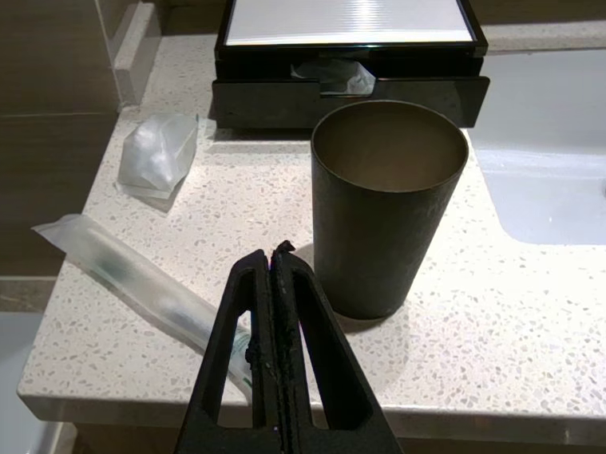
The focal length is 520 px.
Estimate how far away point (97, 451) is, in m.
0.42
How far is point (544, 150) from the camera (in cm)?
61.4
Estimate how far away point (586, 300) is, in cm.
32.0
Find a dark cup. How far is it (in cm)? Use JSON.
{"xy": [387, 144], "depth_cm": 29.1}
